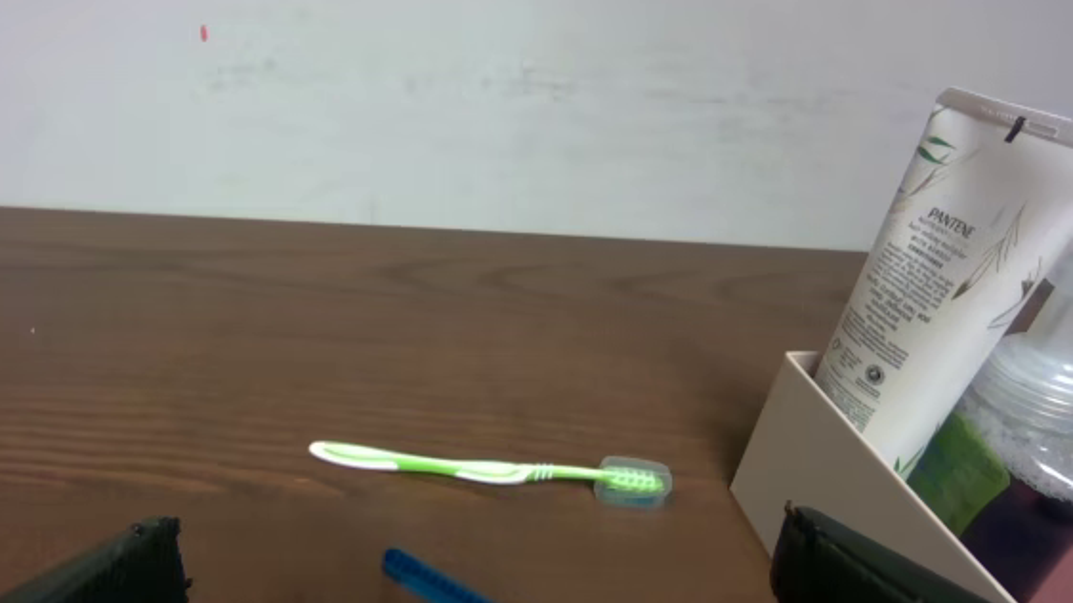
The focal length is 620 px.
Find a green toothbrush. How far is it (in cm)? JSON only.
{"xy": [634, 483], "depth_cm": 31.4}
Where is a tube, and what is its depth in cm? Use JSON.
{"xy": [978, 228], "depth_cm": 21.4}
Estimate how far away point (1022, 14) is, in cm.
52.4
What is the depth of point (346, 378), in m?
0.405
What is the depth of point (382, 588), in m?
0.275
